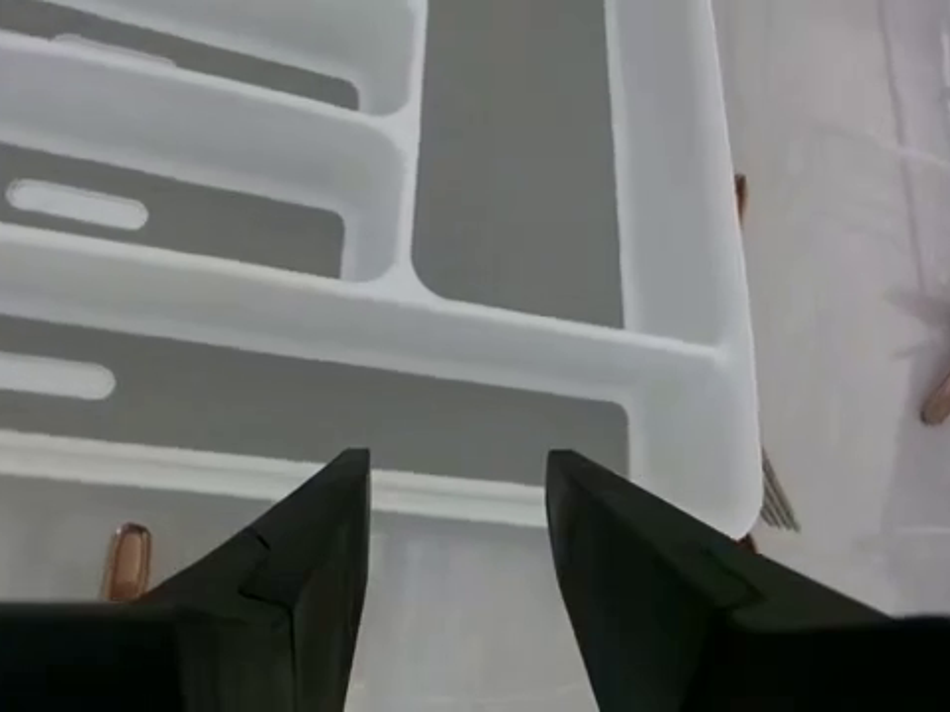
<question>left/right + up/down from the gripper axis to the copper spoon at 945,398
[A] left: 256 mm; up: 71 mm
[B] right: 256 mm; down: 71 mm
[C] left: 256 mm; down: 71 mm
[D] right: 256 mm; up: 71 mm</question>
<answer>[B]</answer>
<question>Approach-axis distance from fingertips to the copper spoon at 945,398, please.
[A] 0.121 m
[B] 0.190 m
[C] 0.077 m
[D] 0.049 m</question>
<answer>[B]</answer>
